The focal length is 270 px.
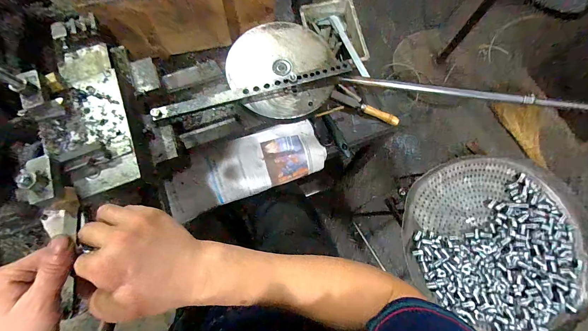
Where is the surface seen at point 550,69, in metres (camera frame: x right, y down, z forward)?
(1.146, -0.430, 1.220)

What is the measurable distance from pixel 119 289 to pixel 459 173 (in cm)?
66.5

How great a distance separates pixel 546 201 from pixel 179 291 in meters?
0.751

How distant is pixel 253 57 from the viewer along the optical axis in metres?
0.479

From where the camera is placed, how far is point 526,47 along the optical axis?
1.262 metres

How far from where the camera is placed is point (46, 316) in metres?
0.226

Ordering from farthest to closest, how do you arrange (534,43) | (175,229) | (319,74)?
(534,43)
(319,74)
(175,229)

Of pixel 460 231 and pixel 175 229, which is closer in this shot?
pixel 175 229

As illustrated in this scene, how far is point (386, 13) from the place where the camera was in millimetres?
1469

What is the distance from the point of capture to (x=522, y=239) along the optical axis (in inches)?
22.54

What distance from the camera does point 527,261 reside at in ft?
1.836

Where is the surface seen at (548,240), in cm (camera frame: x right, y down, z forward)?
(53.2, 15.7, 57.0)

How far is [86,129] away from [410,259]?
0.612 m

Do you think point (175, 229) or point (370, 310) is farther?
point (370, 310)

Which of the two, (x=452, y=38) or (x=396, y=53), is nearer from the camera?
(x=452, y=38)

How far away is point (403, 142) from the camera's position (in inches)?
53.43

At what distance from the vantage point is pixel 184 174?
19.84 inches

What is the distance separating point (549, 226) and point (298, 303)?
2.052 feet

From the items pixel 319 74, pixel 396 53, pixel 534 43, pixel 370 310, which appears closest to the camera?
pixel 370 310

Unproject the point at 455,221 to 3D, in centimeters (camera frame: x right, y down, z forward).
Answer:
(36.0, 12.4, 60.9)

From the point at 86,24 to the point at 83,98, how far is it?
15.6cm

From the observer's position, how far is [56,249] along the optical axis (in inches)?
9.10

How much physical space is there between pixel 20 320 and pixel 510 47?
177.3 cm
